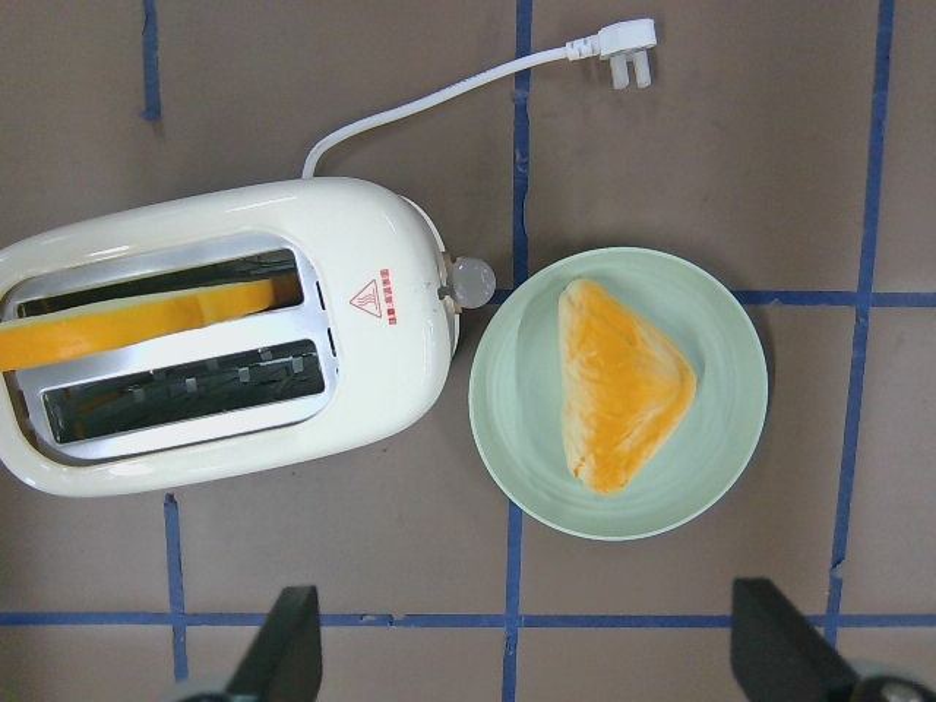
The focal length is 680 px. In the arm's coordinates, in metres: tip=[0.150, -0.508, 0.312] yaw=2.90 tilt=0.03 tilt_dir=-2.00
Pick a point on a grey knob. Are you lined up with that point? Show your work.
Grey knob: pixel (470, 278)
Going straight down, the gripper lands at: (487, 401)
Gap right in the picture: about -0.010 m
Gap up in the picture: about 0.079 m
Picture right, in the arm's axes = (cos(yaw), sin(yaw)) = (cos(2.90), sin(2.90)) = (-0.971, 0.239)
Picture up, in the arm's axes = (-sin(yaw), cos(yaw)) = (-0.239, -0.971)
Move = gap right * picture right + gap up * picture up = -0.010 * (-0.971, 0.239) + 0.079 * (-0.239, -0.971) = (-0.009, -0.079) m
Goal = tip + move = (0.150, -0.508) + (-0.009, -0.079) = (0.141, -0.587) m
Length of the move = sqrt((-0.009)^2 + (-0.079)^2) = 0.080 m
Lined up (within 0.02 m)? 0.080 >= 0.02, so no
